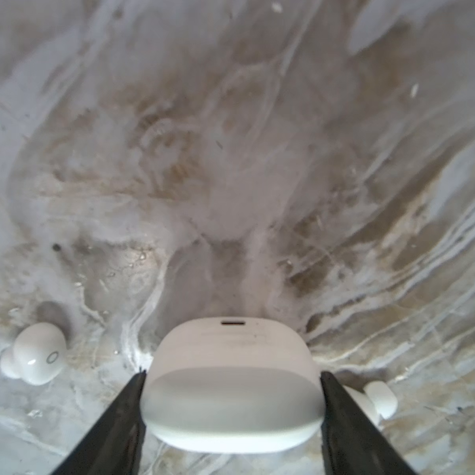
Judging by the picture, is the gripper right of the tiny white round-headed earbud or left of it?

Right.

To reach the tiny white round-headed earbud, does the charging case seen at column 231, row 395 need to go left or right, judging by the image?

Left.

